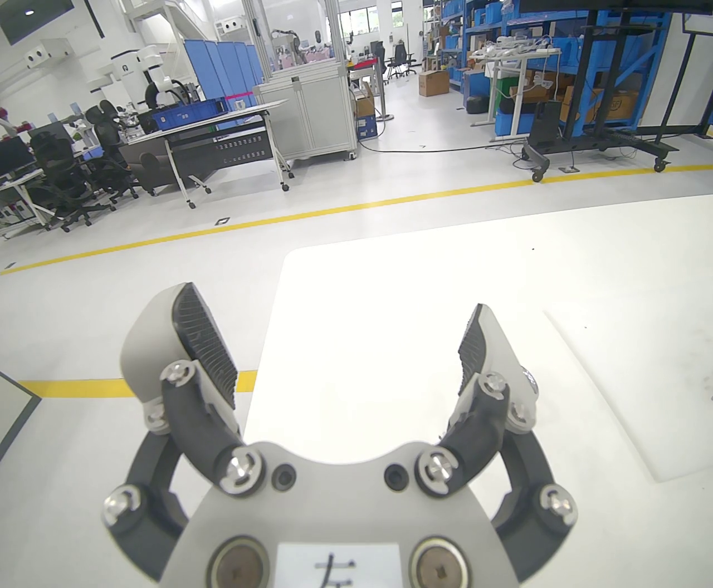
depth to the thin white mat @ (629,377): 24.9 cm
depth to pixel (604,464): 20.9 cm
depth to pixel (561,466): 21.6 cm
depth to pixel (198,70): 388.6 cm
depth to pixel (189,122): 224.7 cm
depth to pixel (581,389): 25.3 cm
